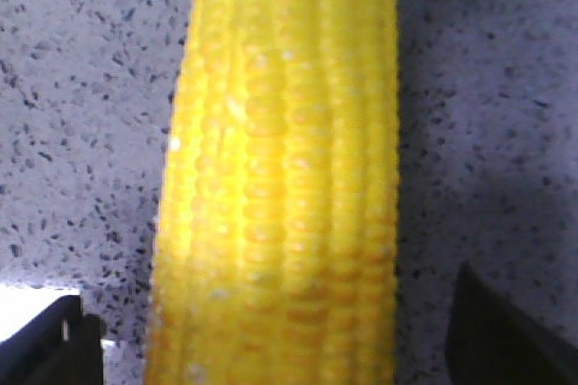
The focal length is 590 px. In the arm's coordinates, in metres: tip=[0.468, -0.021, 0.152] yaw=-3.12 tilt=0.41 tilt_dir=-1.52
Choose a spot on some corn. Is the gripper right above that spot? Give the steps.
Corn: at (269, 368)
Spot straight below the gripper: (274, 334)
Offset right in the picture ~ 0.000 m
Offset up in the picture ~ -0.003 m
Picture right, in the arm's axes = (cos(yaw), sin(yaw)) = (cos(-3.12), sin(-3.12)) = (-1.000, -0.022)
Picture up, in the arm's axes = (-sin(yaw), cos(yaw)) = (0.022, -1.000)
Move = offset right * picture right + offset up * picture up = 0.000 * (-1.000, -0.022) + (-0.003) * (0.022, -1.000) = (0.000, 0.003) m
Target = tip + move = (0.468, -0.021) + (0.000, 0.003) = (0.468, -0.018) m
Length of the move = sqrt(0.000**2 + 0.003**2) = 0.003 m
Lined up (within 0.02 m)? 0.003 < 0.02, so yes
